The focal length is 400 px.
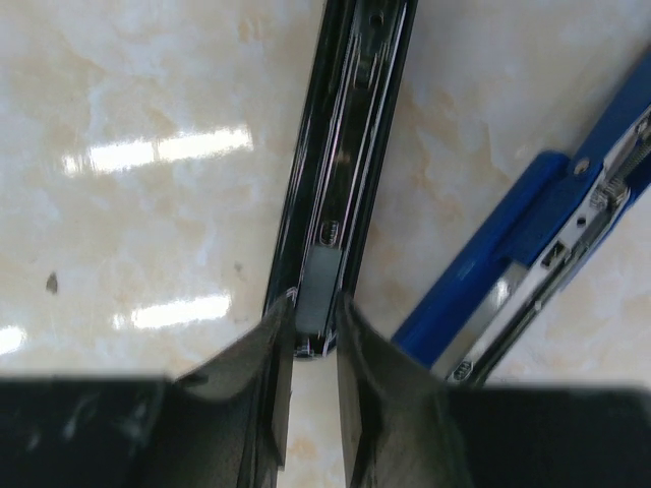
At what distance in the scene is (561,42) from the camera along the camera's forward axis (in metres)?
0.154

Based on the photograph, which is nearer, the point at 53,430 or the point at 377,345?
the point at 53,430

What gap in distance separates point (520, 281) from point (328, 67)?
0.104m

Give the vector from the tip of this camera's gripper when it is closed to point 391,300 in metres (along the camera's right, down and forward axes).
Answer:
(0.033, 0.003, 0.027)

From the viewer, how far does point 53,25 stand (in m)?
0.139

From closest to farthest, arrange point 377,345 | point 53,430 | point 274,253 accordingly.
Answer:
point 53,430, point 377,345, point 274,253

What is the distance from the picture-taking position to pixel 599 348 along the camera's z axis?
7.53 inches

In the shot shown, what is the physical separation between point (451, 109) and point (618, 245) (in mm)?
101

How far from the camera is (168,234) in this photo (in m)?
0.160

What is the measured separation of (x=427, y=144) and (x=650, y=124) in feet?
0.253

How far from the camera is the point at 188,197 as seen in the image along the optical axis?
0.157 m

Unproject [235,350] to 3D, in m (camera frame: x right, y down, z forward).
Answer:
(-0.020, 0.023, 0.091)

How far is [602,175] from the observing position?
0.141 m

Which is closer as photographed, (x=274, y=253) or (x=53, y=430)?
(x=53, y=430)

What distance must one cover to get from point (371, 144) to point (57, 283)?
138mm

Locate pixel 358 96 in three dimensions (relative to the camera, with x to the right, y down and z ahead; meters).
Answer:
(0.011, -0.051, 0.133)

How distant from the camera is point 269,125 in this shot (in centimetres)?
15.3

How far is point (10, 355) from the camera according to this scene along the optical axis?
0.552 feet

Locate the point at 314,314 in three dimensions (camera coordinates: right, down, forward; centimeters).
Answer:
(-0.4, 2.6, 15.1)

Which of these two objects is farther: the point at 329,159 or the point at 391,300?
the point at 391,300

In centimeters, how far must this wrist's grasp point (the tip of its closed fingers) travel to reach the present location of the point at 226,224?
4.8

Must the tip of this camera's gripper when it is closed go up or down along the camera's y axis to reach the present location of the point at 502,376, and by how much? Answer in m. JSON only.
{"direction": "down", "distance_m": 0.042}

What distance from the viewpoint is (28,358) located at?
6.66 inches

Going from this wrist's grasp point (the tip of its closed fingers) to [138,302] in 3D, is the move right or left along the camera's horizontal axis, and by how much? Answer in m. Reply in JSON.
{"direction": "left", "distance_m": 0.075}

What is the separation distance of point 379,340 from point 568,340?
0.139m

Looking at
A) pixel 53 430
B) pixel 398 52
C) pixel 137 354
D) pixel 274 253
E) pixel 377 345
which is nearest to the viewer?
pixel 53 430

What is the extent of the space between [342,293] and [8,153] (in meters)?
0.135
